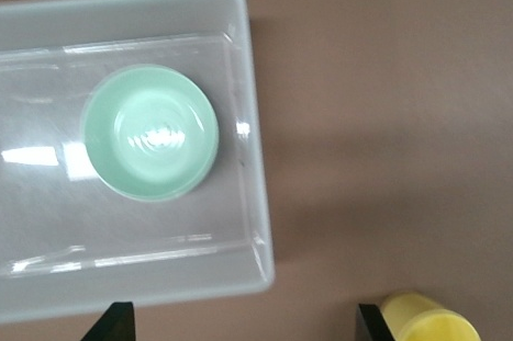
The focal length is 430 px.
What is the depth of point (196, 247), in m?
0.435
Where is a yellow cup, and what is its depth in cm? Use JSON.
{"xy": [435, 334], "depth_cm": 40.9}
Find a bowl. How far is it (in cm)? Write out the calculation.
Location: (148, 133)
Opposite edges: (151, 65), (151, 201)
Apparent size = 201 - 65 = 136 px
Actual size ≈ 12.6 cm
Depth = focal length * actual size / apparent size = 430 * 12.6 / 136 = 39.8 cm
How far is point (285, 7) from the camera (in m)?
0.425
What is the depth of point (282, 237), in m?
0.441
